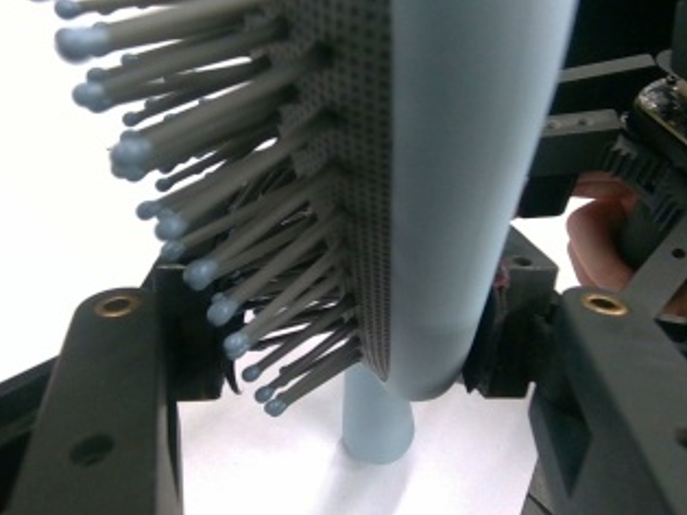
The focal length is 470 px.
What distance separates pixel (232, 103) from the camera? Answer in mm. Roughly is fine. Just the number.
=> 60
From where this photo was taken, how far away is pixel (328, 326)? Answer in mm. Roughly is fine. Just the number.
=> 87
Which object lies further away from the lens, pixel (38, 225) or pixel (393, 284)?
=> pixel (38, 225)
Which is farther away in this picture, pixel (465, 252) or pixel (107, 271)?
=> pixel (107, 271)
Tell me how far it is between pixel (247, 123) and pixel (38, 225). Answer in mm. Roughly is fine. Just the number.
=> 207
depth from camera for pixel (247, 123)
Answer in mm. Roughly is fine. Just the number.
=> 63
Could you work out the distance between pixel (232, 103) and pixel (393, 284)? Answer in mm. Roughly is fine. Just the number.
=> 36
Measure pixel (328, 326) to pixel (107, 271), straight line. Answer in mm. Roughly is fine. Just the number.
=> 172
